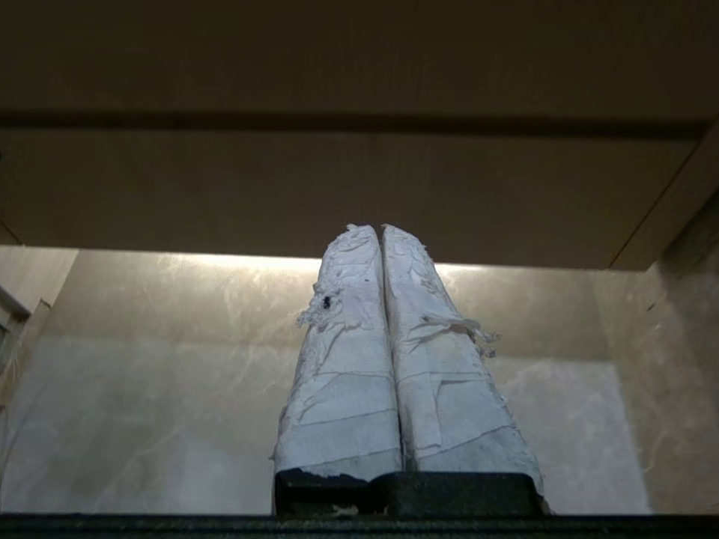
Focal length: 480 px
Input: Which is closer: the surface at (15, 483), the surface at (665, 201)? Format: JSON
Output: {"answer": "surface at (665, 201)"}
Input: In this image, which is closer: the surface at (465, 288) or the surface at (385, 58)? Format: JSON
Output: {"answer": "surface at (385, 58)"}
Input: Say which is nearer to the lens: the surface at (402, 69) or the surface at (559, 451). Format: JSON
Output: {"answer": "surface at (402, 69)"}
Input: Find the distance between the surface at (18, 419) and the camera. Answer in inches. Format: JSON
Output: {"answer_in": 33.5}
